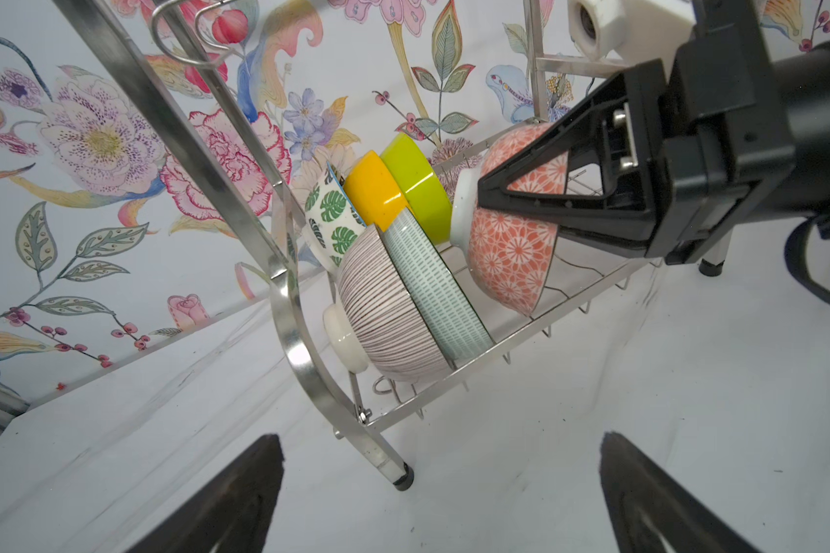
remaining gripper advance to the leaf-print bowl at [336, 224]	197 mm.
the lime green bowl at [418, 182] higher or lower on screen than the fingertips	Higher.
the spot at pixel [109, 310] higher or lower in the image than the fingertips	Higher.
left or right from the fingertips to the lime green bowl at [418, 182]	Left.
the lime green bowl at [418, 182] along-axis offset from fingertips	224 mm.
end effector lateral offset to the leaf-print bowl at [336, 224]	83 mm left.
